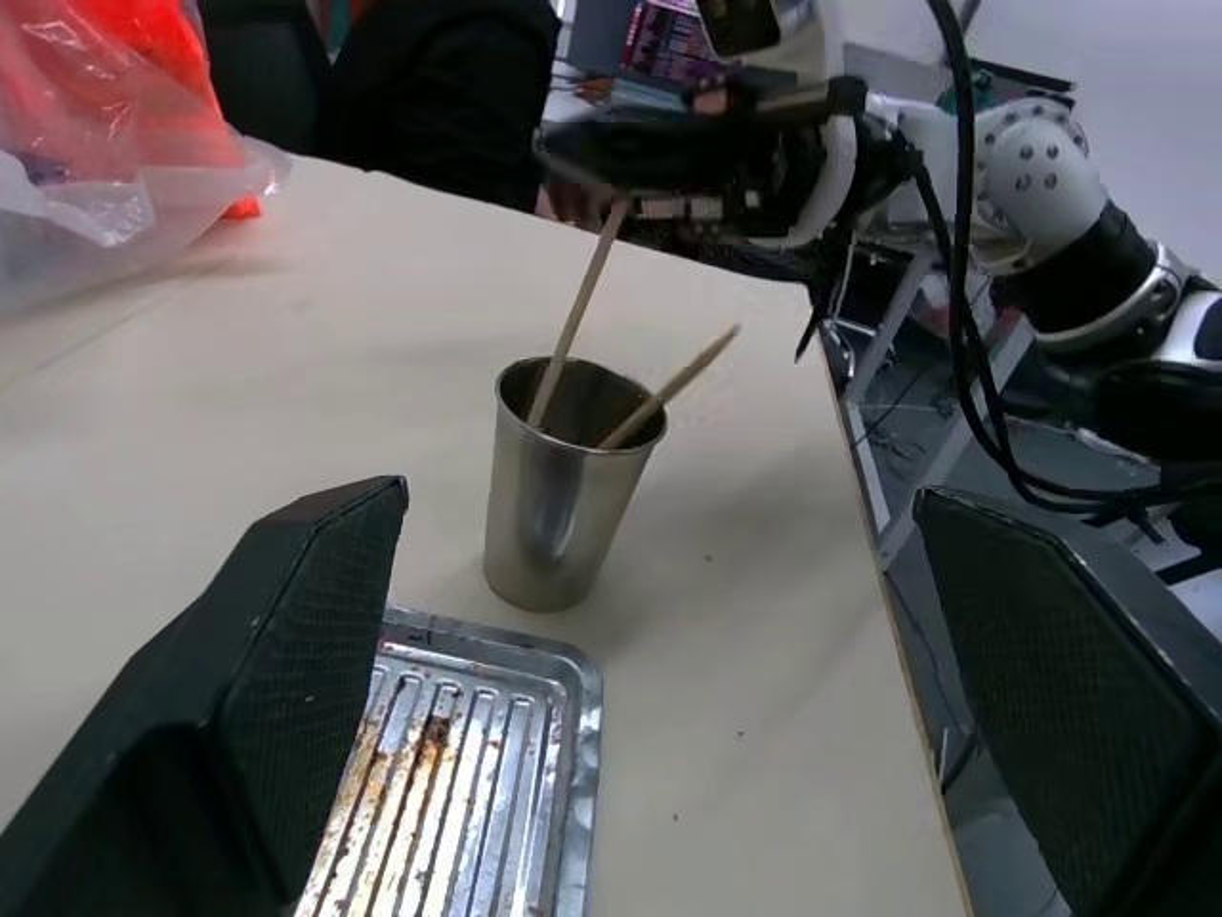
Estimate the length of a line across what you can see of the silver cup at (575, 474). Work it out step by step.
Actual size ≈ 9.6 cm
Edge pixels: (565, 609), (584, 361)
Apparent size = √((584 - 565)² + (609 - 361)²) = 249 px
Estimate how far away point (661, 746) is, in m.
0.245
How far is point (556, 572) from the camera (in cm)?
28.2
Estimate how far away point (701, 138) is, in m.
0.270
